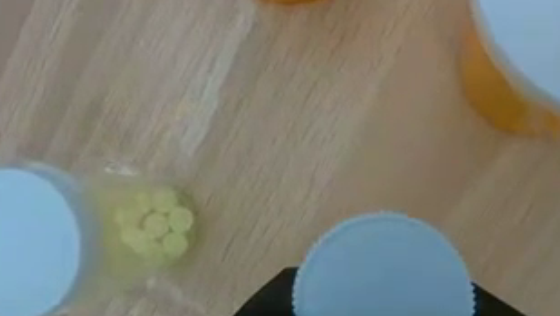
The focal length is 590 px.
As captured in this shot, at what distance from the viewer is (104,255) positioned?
107 millimetres

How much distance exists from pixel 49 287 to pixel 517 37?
0.08m

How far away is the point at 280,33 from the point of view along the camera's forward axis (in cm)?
15.7

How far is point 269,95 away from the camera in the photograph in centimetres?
15.7

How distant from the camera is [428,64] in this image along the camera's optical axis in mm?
148

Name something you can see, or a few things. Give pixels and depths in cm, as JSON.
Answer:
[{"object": "white-capped bottle", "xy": [379, 306], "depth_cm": 8.4}]

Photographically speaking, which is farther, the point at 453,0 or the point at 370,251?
the point at 453,0

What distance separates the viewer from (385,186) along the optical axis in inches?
5.87

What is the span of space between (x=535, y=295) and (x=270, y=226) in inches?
2.74

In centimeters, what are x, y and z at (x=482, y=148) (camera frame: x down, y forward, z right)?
(-0.2, 14.4, 5.1)

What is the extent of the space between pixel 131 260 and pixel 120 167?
3.7 centimetres

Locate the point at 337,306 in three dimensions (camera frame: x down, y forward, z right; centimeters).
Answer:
(2.2, 8.5, 0.9)

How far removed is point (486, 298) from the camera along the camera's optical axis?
0.09 metres

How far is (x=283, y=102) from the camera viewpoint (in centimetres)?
15.6

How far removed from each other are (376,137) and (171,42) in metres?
0.06

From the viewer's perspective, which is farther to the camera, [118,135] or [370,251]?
[118,135]

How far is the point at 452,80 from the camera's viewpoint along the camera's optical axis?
14.7 cm
